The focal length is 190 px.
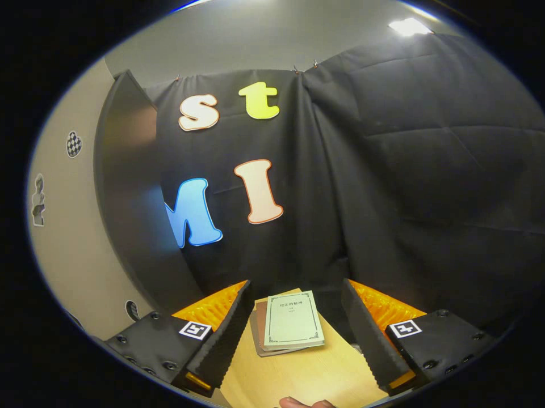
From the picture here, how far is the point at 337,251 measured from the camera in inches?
31.03

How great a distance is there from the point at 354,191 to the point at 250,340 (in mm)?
766

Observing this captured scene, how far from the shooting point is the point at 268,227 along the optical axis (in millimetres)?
809

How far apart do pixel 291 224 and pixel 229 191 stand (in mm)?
327

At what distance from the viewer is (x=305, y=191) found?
79.7 centimetres

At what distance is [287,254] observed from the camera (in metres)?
0.836

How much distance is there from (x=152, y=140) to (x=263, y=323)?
0.764 meters

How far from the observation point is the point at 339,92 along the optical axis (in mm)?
622

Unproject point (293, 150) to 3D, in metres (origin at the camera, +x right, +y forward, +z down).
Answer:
(0.092, 0.811, -0.285)

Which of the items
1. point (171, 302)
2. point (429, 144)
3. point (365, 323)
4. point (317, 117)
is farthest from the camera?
point (317, 117)

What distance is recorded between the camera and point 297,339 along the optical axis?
1.238ft

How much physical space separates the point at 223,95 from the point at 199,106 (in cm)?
14.7

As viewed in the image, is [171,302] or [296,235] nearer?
[171,302]

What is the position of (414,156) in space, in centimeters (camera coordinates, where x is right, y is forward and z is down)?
(46.4, 44.9, -18.9)

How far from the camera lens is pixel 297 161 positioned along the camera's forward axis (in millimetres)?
806

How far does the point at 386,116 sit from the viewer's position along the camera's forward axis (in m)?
0.488

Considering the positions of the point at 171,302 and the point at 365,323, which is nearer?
the point at 365,323

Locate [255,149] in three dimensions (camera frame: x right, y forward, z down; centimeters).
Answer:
(-8.3, 78.7, -28.0)

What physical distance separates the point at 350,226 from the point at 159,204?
699mm

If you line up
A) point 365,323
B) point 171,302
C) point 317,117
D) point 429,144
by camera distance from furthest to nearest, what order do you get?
point 317,117
point 429,144
point 171,302
point 365,323

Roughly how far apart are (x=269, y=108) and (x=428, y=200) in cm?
83.5

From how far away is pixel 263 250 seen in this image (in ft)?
2.638

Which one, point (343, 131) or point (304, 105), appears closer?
point (343, 131)
